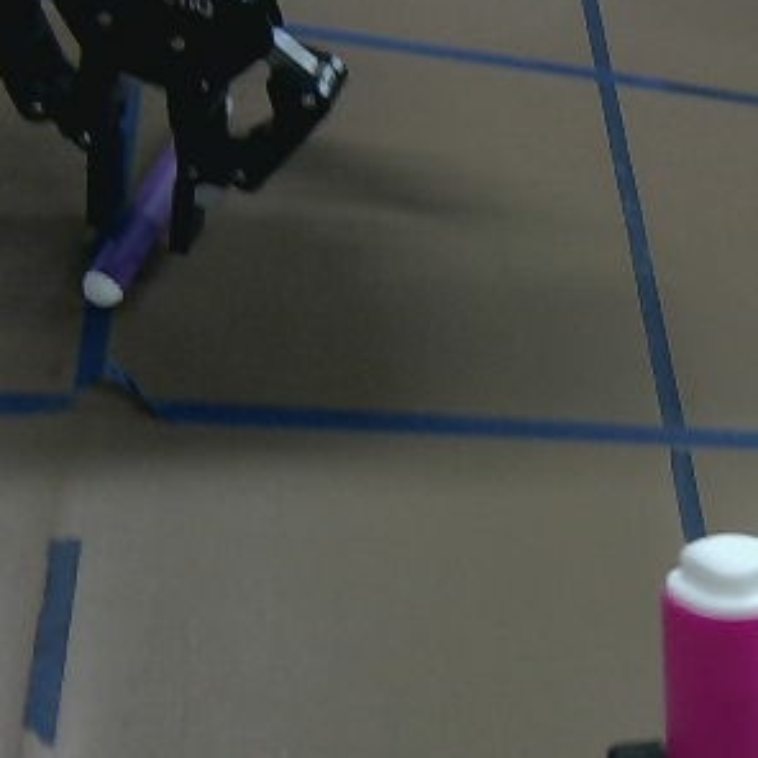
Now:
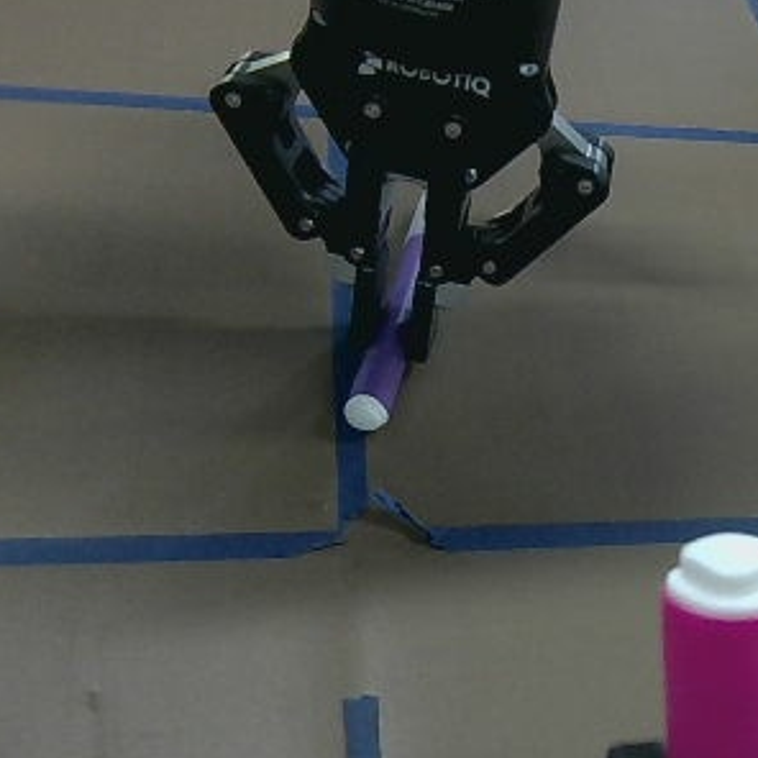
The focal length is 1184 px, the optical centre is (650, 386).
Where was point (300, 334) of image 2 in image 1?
[67, 217]
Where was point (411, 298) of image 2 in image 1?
[168, 194]
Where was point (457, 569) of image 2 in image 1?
[173, 438]
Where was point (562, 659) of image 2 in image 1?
[253, 521]
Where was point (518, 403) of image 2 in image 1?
[260, 297]
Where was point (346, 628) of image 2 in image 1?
[64, 480]
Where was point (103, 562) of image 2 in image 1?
out of view
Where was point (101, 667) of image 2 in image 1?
out of view
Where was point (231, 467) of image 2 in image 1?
out of view
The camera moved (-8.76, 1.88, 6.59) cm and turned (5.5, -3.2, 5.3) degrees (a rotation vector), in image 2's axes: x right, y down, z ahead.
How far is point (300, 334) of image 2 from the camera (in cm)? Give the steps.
In image 1: (67, 217)
Lens distortion: small
Without the rotation = (67, 217) rotated by (-5.5, 3.2, -5.3) degrees = (143, 384)
Disparity in x = 143 - 300 = -157 px
Pixels from centre = 143 - 650 = -507 px
Depth = (focal length * move right - pixels from centre * move ahead) / disparity = (1184 * (-8.76) - (-507) * 6.59) / (-157) = (-10371.84 - (-3341.13)) / (-157) = -7030.71 / (-157) = 44.8 cm
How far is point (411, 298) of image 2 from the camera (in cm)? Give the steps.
In image 1: (168, 194)
Lens distortion: small
Without the rotation = (168, 194) rotated by (-5.5, 3.2, -5.3) degrees = (237, 353)
Disparity in x = 237 - 411 = -174 px
Pixels from centre = 237 - 650 = -413 px
Depth = (focal length * move right - pixels from centre * move ahead) / disparity = (1184 * (-8.76) - (-413) * 6.59) / (-174) = (-10371.84 - (-2721.67)) / (-174) = -7650.17 / (-174) = 44.0 cm
